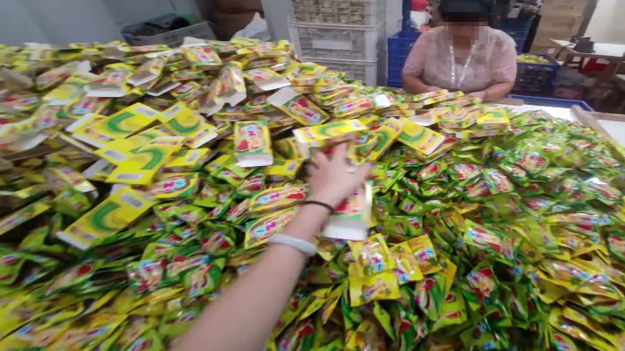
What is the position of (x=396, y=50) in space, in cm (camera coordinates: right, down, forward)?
(57.7, -119.3, 174.7)

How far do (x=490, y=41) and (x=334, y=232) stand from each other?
41.71 inches

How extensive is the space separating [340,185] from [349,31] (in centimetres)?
177.9

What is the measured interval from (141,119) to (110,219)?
0.243 metres

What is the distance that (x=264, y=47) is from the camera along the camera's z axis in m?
0.673

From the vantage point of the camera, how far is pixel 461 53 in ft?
2.902

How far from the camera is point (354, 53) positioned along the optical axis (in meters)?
1.776

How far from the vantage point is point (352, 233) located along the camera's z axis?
427 mm

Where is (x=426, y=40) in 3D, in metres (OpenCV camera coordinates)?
(0.451, -0.736, 0.950)

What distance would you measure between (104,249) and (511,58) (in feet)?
4.301

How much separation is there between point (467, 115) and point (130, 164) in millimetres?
606

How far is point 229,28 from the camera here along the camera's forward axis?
2632mm

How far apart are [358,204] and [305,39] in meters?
1.886

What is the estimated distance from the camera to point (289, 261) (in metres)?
0.371

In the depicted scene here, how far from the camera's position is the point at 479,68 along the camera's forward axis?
886 mm

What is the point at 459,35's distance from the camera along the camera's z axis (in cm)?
83.5

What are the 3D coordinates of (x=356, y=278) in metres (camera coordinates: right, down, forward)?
(0.064, 0.174, 0.407)

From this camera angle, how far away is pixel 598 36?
2.612 m
